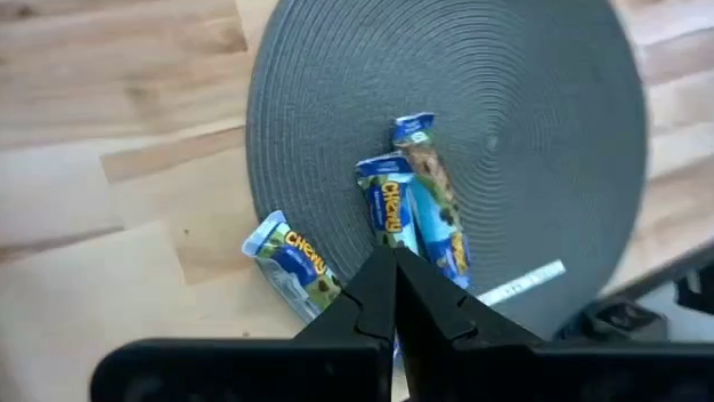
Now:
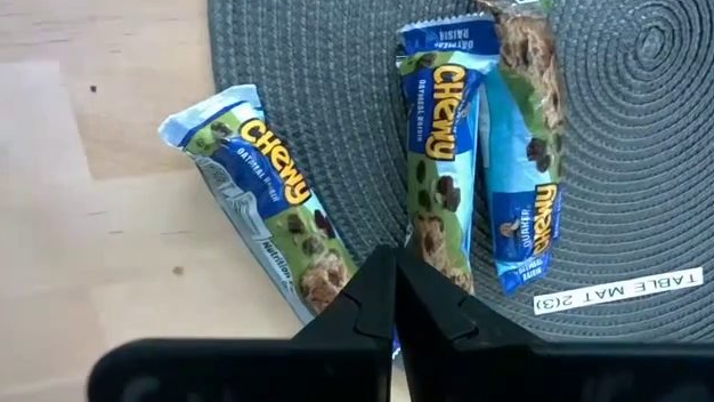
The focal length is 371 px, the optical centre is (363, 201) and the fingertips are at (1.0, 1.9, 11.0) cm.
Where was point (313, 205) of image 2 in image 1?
[329, 273]
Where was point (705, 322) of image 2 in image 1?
[575, 294]
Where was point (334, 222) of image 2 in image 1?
[339, 281]
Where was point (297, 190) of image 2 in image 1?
[320, 266]
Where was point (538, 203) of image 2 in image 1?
[454, 244]
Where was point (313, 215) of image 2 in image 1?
[331, 278]
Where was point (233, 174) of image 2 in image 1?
[282, 264]
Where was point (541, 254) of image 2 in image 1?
[464, 274]
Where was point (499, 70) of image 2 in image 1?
[415, 178]
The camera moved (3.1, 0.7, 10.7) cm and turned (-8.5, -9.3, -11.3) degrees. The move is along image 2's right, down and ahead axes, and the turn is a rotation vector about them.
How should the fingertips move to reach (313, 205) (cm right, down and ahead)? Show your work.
Same point in image 1: (329, 273)
Lens distortion: small
Corrected for the turn = (329, 273) rotated by (8.5, 9.3, 11.3) degrees = (381, 215)
Shift in x = 381 - 313 = 68 px
Pixels from centre = 381 - 363 = 18 px
Depth = (focal length * move right - pixels from centre * move ahead) / shift = (371 * 3.1 - 18 * 10.7) / 68 = (1150.1 - 192.6) / 68 = 957.5 / 68 = 14.1 cm
Right of the camera = (x - centre x) * depth / focal length = (313 - 363) * 14.1 / 371 = -1.9 cm
Down from the camera = (y - centre y) * depth / focal length = (205 - 201) * 14.1 / 371 = 0.2 cm
From the fingertips = (right, down, depth) - fingertips = (-1.9, 0.2, 14.1) - (1.0, 1.9, 11.0) = (-2.9, -1.7, 3.1) cm
Between the fingers? no
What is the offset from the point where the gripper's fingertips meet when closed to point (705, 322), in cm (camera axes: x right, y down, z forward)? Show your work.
Same point in image 1: (575, 294)
Lens distortion: small
Corrected for the turn = (575, 294) rotated by (8.5, 9.3, 11.3) degrees = (634, 293)
Shift in x = 634 - 705 = -71 px
Pixels from centre = 634 - 363 = 271 px
Depth = (focal length * move right - pixels from centre * move ahead) / shift = (371 * 3.1 - 271 * 10.7) / (-71) = (1150.1 - 2899.7) / (-71) = -1749.6 / (-71) = 24.6 cm
Right of the camera: about 23.0 cm
Down from the camera: about 8.2 cm
From the fingertips = (right, down, depth) - fingertips = (23.0, 8.2, 24.6) - (1.0, 1.9, 11.0) = (22.0, 6.3, 13.6) cm
Between the fingers? no
